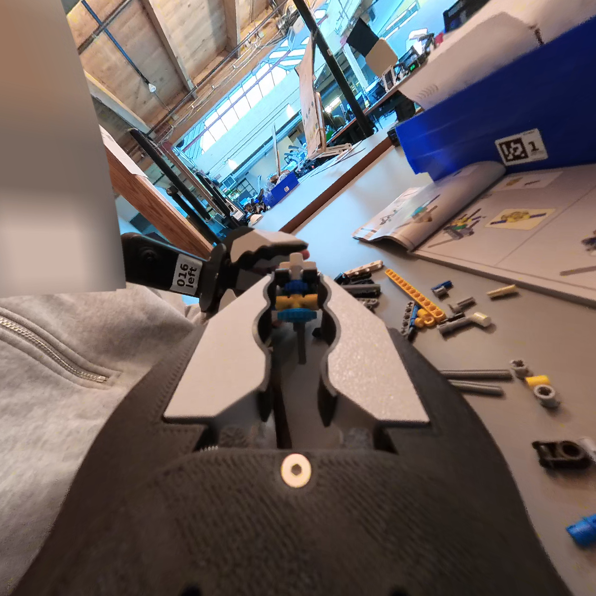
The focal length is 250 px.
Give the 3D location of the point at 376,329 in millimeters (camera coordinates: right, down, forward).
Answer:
(29, 12, 92)

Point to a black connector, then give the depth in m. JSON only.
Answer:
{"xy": [561, 453], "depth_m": 0.099}

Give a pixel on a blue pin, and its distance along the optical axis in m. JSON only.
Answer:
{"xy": [580, 534], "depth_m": 0.085}

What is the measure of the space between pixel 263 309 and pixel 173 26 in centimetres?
572.1

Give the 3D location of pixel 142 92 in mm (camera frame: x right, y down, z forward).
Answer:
(-2718, -3599, 4383)

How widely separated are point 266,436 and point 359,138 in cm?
486.3

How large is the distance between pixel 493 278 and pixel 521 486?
0.449 feet

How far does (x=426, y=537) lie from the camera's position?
0.04 metres

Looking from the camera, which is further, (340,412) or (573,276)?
(573,276)

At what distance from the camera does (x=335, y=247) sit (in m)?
0.47

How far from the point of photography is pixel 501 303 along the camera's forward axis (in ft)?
0.56

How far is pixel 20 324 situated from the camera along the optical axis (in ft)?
0.62

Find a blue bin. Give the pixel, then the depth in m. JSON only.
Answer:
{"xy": [483, 129], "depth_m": 0.250}

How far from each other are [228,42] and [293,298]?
23.453ft

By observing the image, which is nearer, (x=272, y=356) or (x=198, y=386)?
(x=198, y=386)

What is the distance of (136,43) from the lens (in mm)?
3534

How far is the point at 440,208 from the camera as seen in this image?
27.4 centimetres

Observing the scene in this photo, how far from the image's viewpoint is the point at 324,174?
4.197 feet

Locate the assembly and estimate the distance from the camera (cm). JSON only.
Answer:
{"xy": [296, 300], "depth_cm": 14.0}

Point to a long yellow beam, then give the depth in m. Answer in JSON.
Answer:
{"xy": [416, 298], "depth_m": 0.215}

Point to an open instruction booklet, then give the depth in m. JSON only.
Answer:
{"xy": [483, 232], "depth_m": 0.226}

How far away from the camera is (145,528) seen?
0.04 metres

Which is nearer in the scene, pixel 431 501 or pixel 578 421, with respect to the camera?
pixel 431 501
